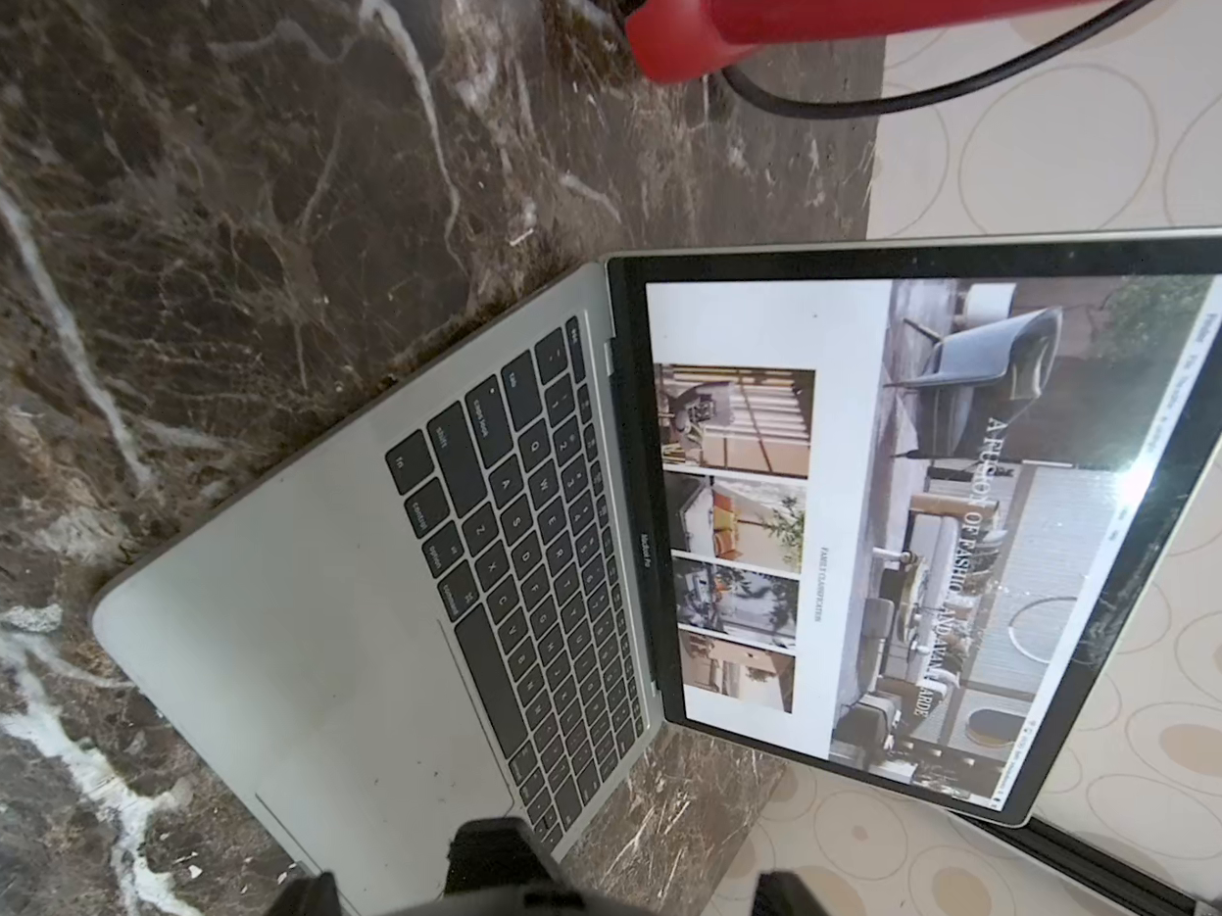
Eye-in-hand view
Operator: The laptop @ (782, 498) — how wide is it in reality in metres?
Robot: 0.343 m
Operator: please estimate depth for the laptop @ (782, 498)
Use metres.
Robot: 0.297 m
